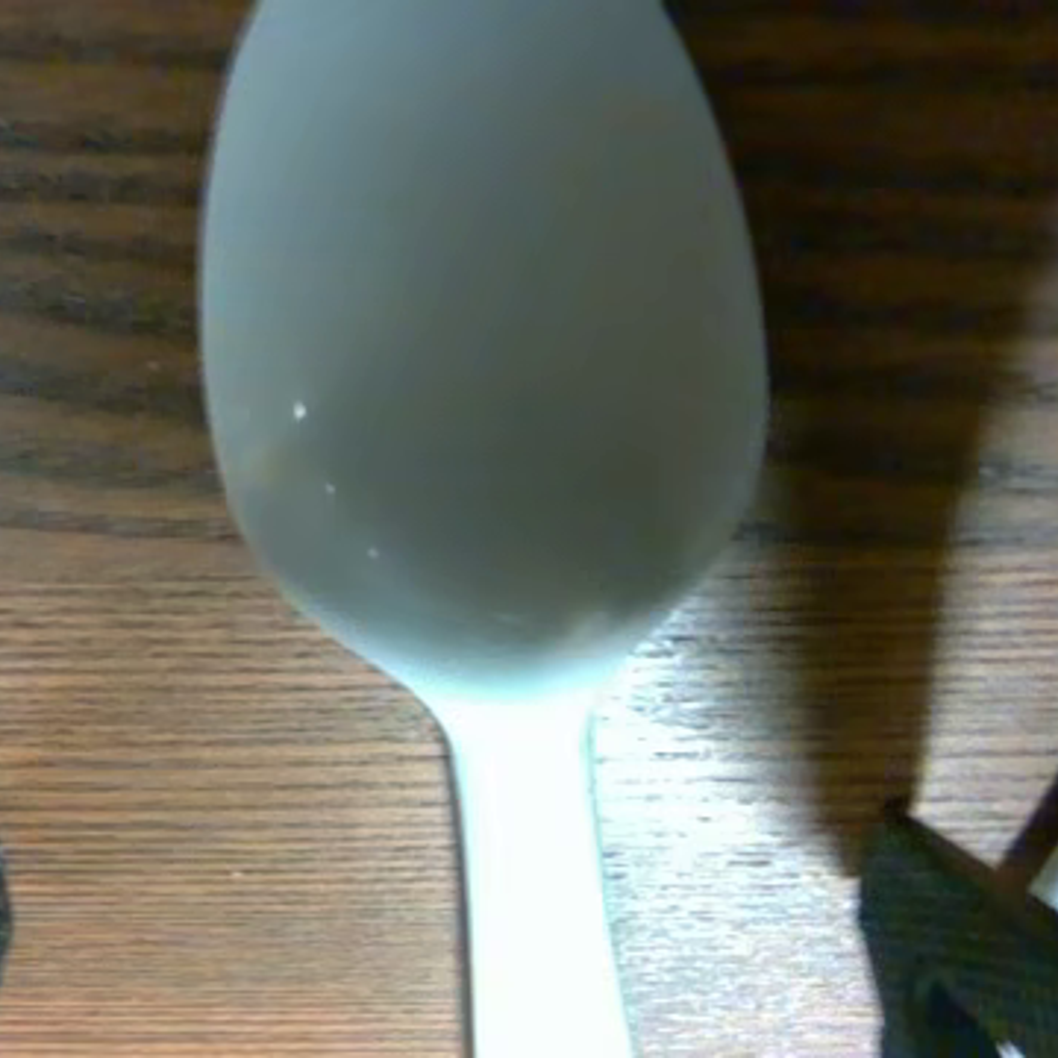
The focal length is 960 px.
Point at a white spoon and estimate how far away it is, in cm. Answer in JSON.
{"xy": [483, 307], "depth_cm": 5.3}
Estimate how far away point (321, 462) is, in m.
0.058
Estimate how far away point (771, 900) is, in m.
0.099
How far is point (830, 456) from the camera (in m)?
0.067
